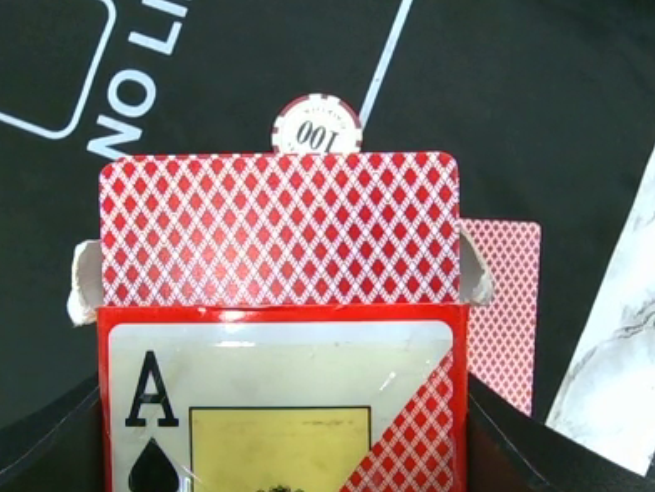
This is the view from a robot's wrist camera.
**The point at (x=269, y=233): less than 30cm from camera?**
Yes.

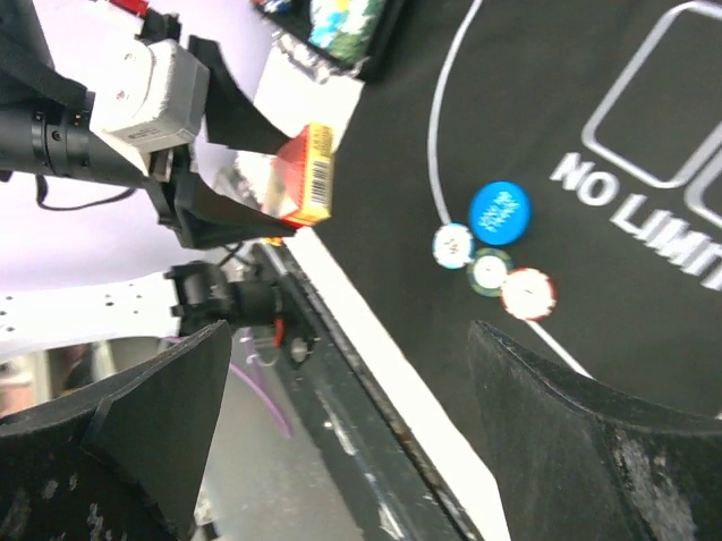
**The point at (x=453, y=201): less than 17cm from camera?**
No.

